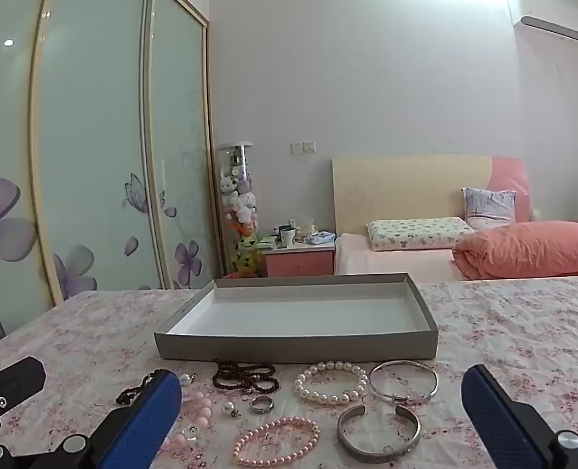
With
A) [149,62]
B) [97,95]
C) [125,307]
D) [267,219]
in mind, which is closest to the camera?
[125,307]

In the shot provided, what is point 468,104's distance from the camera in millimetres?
2125

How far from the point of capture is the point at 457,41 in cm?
204.5

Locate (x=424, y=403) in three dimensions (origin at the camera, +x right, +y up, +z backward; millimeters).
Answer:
(118, -147, -252)

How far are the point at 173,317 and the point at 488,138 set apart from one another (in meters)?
2.515

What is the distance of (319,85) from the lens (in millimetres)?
2283

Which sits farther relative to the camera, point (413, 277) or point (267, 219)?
point (267, 219)

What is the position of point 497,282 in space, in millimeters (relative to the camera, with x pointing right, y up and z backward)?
(371, -78, -518)

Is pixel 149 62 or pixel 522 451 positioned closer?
pixel 522 451

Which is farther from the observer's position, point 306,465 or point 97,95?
point 97,95

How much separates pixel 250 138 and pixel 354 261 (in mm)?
1257

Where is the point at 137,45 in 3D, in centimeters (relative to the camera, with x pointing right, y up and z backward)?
(-82.3, 102.4, -146.8)

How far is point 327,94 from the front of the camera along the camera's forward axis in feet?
7.502

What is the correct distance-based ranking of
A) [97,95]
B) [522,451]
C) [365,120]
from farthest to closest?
1. [365,120]
2. [97,95]
3. [522,451]

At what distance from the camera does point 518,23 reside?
187.1cm

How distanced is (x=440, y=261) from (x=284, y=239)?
103.3cm

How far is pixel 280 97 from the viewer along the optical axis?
2340 millimetres

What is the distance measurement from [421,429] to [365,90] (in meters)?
2.390

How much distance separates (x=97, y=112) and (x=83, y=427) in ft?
4.522

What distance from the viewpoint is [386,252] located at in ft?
6.073

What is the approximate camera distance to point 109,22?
47.53 inches

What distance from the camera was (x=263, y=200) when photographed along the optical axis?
97.72 inches

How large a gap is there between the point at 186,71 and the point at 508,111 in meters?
2.348
